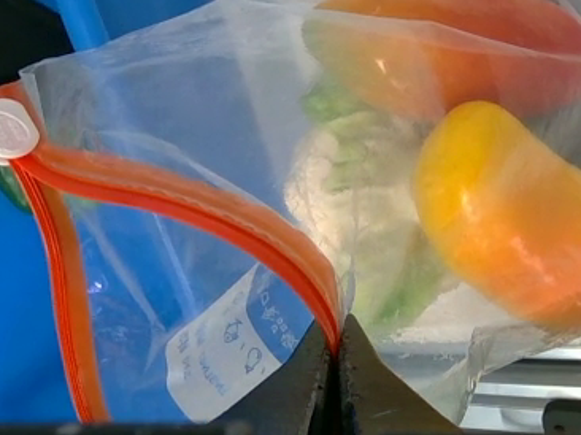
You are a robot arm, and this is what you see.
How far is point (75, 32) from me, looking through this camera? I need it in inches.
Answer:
10.5 inches or so.
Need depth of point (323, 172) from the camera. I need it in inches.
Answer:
10.7 inches, roughly.
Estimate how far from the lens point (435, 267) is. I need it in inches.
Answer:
Point (435, 267) sits about 10.2 inches away.
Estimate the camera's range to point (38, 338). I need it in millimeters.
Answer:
Around 523 millimeters.
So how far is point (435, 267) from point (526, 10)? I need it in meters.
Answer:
It's about 0.110 meters.
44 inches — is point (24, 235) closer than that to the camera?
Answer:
Yes
